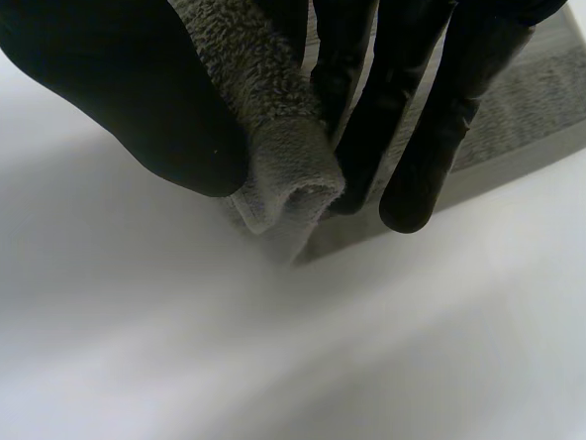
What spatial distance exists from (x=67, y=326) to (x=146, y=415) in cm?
7.2

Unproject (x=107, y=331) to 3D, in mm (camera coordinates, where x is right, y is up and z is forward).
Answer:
(-112, -67, 232)

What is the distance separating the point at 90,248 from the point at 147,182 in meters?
0.05

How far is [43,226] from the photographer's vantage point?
0.23m

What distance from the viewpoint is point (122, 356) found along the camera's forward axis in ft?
0.77

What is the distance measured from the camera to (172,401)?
241 millimetres

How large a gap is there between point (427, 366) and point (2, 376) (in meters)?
0.28

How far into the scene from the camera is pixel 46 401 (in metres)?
0.22

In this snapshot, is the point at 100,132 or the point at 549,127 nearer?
the point at 100,132

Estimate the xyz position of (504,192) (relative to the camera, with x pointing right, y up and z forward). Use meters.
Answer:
(0.168, 0.022, 0.312)

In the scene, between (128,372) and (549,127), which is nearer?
(128,372)

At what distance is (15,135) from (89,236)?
0.07 meters

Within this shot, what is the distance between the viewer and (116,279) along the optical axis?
23.6 centimetres

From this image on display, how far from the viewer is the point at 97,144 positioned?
23.4 centimetres

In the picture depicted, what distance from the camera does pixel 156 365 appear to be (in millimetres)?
239

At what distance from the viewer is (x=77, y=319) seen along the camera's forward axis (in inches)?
8.99
